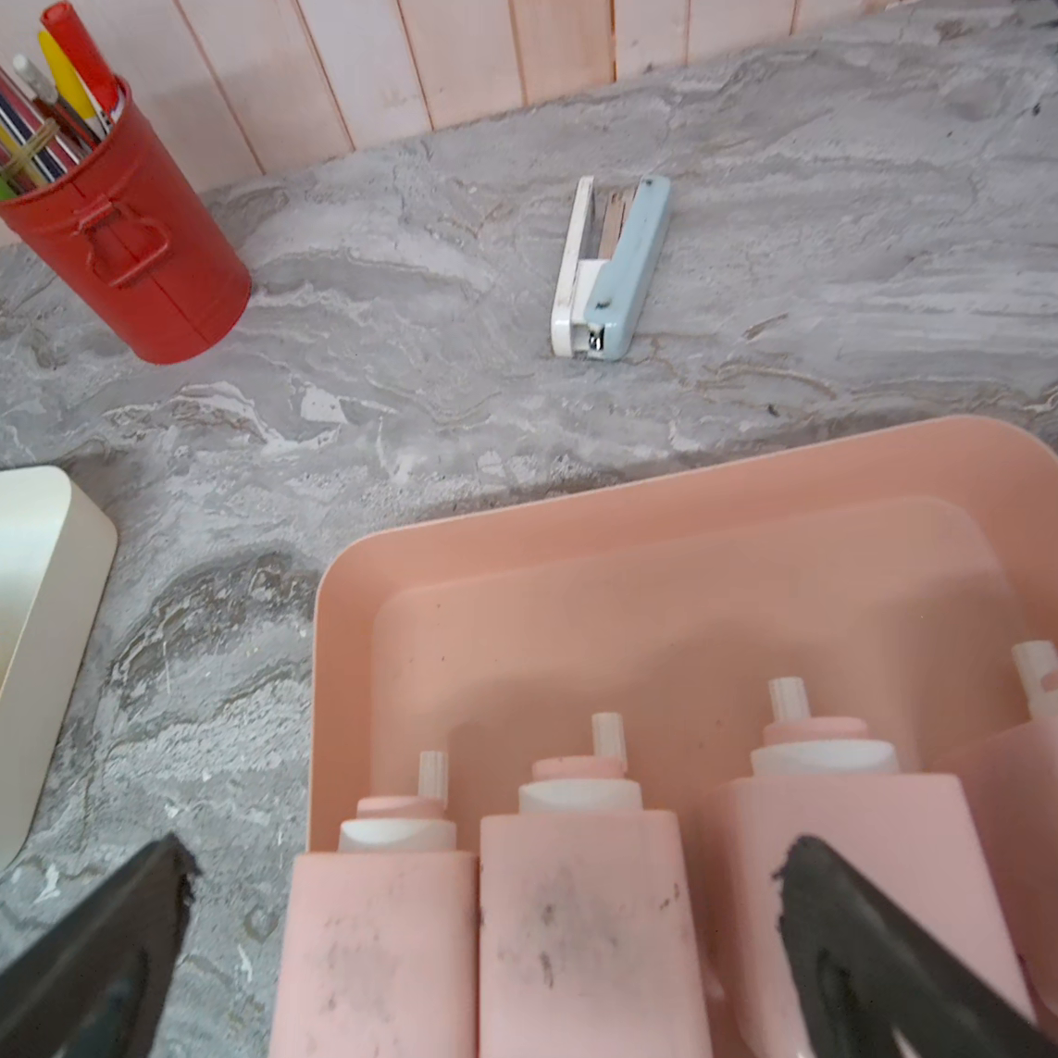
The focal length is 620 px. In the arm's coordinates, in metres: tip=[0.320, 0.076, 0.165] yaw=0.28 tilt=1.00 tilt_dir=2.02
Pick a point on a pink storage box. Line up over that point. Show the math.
Pink storage box: at (690, 552)
Spot straight below the gripper: (560, 885)
Error right in the image: about 0.050 m
Error up in the image: about 0.118 m
Image right, in the arm's axes = (cos(yaw), sin(yaw)) = (cos(0.28), sin(0.28)) = (0.961, 0.276)
Image up, in the arm's axes = (-sin(yaw), cos(yaw)) = (-0.276, 0.961)
Move = error right * image right + error up * image up = 0.050 * (0.961, 0.276) + 0.118 * (-0.276, 0.961) = (0.015, 0.127) m
New position = tip + move = (0.320, 0.076) + (0.015, 0.127) = (0.335, 0.203) m
Distance to move = sqrt(0.015^2 + 0.127^2) = 0.128 m
Lined up before the move (within 0.02 m)? 0.128 >= 0.02, so no
